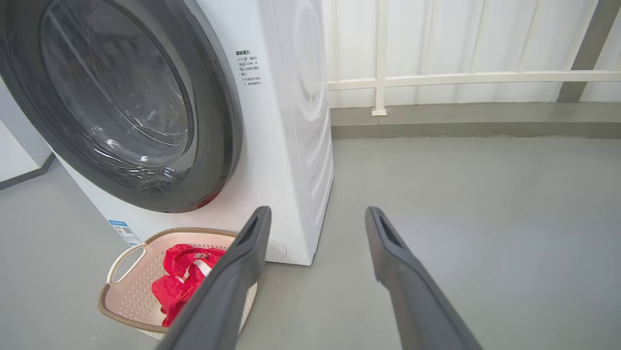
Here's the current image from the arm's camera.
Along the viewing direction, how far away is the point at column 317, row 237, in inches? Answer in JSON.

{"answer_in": 27}

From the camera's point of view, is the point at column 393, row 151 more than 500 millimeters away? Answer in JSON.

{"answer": true}

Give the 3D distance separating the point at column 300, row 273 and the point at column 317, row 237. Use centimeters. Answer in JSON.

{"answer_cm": 11}

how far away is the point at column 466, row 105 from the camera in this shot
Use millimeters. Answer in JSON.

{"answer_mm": 1264}

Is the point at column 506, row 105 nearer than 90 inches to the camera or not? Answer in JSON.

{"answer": true}

